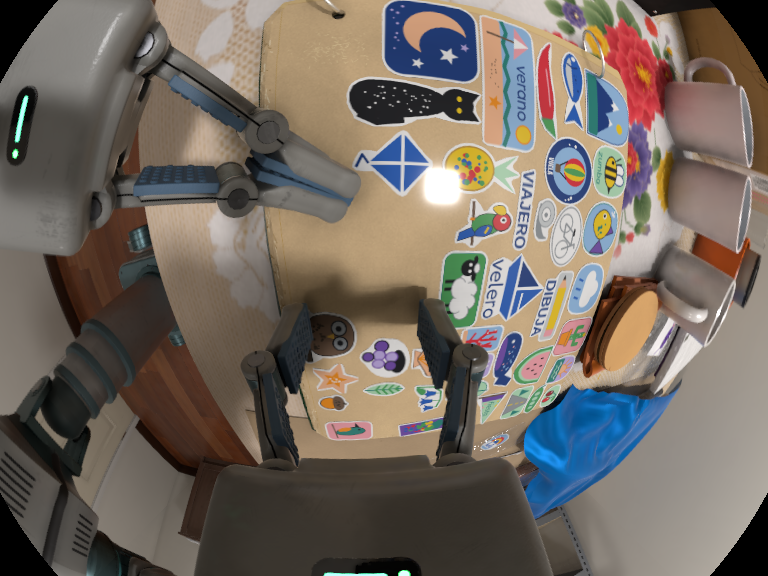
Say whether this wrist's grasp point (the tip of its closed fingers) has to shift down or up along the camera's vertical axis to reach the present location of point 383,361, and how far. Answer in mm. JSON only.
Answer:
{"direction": "down", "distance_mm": 27}

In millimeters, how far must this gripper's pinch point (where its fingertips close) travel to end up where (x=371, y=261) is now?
38

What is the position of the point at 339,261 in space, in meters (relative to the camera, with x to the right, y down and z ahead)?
(-0.024, -0.014, 0.140)

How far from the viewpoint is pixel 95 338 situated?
0.857 ft

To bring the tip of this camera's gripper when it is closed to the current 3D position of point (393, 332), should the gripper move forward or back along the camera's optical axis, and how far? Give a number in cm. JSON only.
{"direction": "forward", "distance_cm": 3.0}

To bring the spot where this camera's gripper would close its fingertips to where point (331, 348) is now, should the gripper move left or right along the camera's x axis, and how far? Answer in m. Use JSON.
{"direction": "left", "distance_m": 0.024}

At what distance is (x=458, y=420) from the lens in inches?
2.83

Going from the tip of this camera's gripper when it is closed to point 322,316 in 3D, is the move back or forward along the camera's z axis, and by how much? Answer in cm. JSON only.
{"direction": "forward", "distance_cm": 2.0}

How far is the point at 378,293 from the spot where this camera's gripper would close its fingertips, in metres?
0.027

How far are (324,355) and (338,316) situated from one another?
3.3 cm

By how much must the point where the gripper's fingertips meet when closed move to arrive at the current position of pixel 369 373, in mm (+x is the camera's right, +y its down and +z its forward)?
(0, 38, 44)

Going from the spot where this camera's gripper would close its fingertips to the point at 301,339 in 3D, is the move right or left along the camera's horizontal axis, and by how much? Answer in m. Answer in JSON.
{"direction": "left", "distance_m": 0.030}

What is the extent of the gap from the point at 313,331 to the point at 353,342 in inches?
1.04

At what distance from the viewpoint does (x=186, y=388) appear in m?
1.188

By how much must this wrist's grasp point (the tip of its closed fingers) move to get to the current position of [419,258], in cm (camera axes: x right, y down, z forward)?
(3.0, -3.9, 0.9)

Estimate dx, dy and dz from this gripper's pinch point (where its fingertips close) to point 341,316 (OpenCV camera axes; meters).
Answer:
(-0.015, -0.006, 0.021)

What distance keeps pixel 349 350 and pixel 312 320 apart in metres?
0.032

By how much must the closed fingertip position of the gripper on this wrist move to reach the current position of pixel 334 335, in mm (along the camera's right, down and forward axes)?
(-21, 7, 26)

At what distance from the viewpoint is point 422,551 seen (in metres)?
0.030

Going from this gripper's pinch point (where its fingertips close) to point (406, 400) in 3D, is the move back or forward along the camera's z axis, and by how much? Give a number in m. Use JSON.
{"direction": "forward", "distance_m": 0.062}
